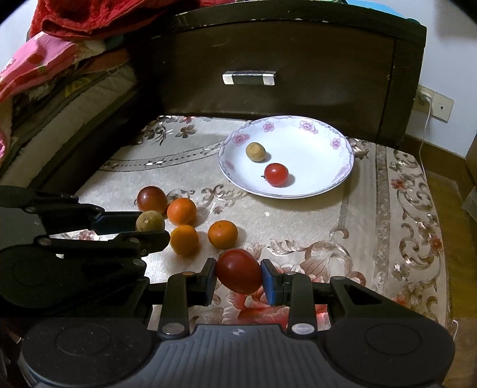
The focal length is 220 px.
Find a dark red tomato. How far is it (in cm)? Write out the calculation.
Pixel: (237, 268)
Edge pixels: (222, 254), (257, 289)
Span in pixels = sqrt((257 - 222)**2 + (289 - 254)**2) = 49 px
Actual span ~ 3.1 cm
Depth = focal length * actual span / span in pixels = 220 * 3.1 / 49 = 13.9 cm
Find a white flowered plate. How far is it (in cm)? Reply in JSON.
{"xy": [317, 155], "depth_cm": 29.6}
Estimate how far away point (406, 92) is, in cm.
22.1
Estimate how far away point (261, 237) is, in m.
0.24
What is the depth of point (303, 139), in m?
0.32
